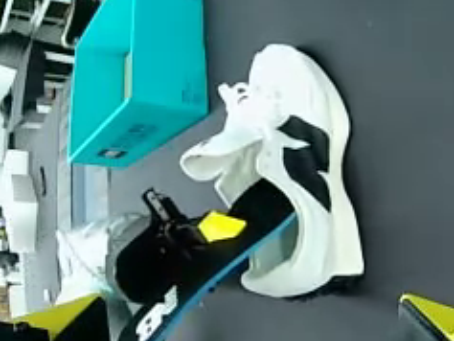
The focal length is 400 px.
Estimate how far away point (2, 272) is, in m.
3.57
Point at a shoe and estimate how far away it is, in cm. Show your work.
Position in the image: (286, 133)
Opposite edges: (236, 85), (339, 282)
Size in the image = sqrt((339 - 236)^2 + (282 - 85)^2) = 222 px
True size ≈ 24.3 cm
Depth = focal length * true size / size in the image = 400 * 24.3 / 222 = 43.8 cm
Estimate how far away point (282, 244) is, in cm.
40.8
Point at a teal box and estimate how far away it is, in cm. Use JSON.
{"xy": [140, 56], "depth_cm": 58.5}
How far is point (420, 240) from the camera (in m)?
0.35
